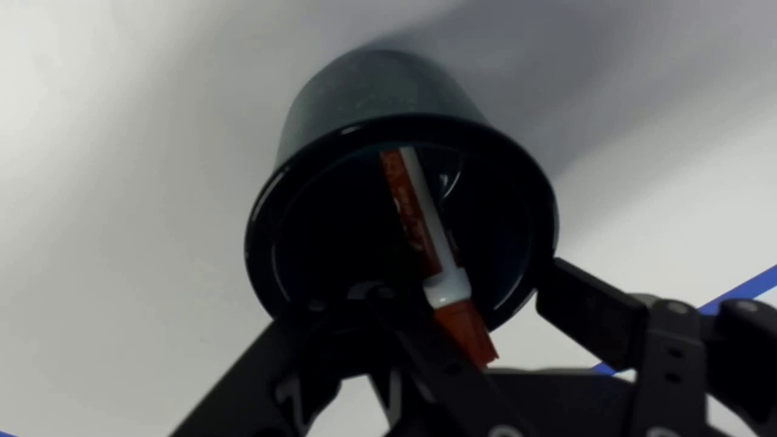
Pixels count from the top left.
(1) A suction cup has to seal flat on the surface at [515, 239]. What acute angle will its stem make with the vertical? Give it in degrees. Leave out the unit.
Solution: 83
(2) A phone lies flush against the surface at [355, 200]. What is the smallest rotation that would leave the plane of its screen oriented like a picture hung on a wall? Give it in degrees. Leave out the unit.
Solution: 40
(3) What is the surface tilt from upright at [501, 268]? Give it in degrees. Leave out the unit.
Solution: 8
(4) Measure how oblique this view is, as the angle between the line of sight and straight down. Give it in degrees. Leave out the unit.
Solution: 35
